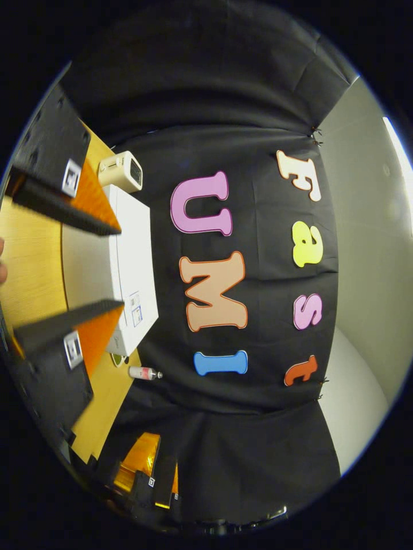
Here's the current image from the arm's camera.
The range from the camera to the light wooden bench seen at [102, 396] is 44.9 centimeters.
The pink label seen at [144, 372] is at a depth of 67.8 centimeters.
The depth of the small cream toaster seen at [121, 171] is 49.3 centimeters.
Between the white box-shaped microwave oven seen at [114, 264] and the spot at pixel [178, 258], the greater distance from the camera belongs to the spot at pixel [178, 258].
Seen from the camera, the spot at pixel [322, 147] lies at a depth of 76.9 centimeters.
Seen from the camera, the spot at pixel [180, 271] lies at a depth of 77.6 centimeters.
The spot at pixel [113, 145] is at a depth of 66.6 centimeters.
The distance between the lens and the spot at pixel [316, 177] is 75.1 centimeters.
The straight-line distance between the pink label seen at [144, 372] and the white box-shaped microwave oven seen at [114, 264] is 56.8 centimeters.
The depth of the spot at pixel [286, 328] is 83.1 centimeters.
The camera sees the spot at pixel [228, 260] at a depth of 77.3 centimeters.
